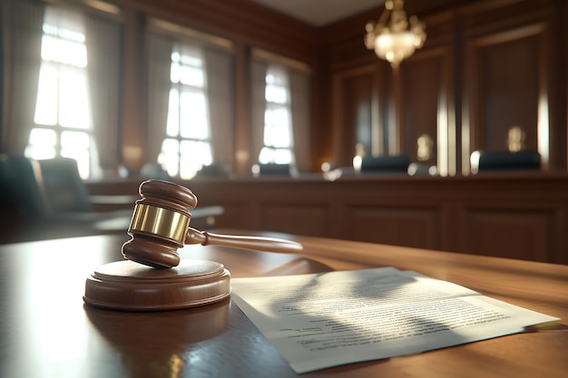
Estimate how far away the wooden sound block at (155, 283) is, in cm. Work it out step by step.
Edge pixels: (85, 285), (230, 285)
Actual size: about 17.7 cm
Apparent size = 230 - 85 = 145 px
Focal length: about 450 px
Depth = focal length * actual size / apparent size = 450 * 17.7 / 145 = 54.9 cm
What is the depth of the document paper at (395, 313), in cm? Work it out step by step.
Edge pixels: (267, 339), (558, 319)
Actual size: about 33.6 cm
Apparent size = sqrt((558 - 267)^2 + (339 - 319)^2) = 292 px
Depth = focal length * actual size / apparent size = 450 * 33.6 / 292 = 51.8 cm
